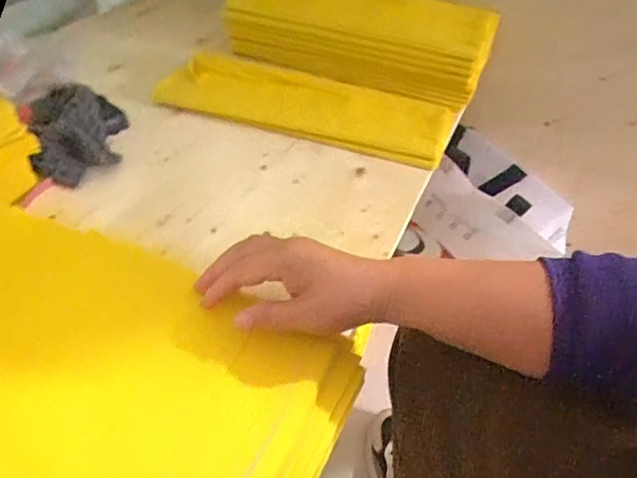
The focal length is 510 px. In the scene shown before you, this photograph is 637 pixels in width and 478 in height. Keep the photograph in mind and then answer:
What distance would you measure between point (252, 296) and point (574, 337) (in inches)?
8.66

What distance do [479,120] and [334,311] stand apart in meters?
0.596

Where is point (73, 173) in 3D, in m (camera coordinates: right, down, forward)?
(-0.261, -0.070, 0.542)

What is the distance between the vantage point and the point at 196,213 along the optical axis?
513 mm

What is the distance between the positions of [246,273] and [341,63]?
468mm

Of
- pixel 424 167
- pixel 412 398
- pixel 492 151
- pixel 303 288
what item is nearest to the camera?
pixel 303 288

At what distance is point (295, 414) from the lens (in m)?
0.348

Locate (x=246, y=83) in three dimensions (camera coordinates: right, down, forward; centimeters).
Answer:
(-10.1, -21.8, 71.0)

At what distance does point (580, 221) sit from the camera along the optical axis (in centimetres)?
93.1

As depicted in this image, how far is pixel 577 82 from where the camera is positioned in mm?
744

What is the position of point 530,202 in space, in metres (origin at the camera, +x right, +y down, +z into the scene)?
(0.337, -0.058, 0.808)

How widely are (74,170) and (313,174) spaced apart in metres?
0.256

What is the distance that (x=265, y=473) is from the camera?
332 mm

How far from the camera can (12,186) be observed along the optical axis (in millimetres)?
497

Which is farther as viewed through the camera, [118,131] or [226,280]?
[118,131]

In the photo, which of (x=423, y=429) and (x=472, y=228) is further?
(x=472, y=228)

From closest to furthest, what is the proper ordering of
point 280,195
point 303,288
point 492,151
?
point 303,288 < point 280,195 < point 492,151

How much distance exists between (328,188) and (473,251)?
448 millimetres

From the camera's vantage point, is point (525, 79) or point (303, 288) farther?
point (525, 79)

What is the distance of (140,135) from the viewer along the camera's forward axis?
619 mm

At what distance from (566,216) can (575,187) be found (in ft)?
0.240

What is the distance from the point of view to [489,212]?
0.834 metres

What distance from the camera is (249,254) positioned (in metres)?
0.373
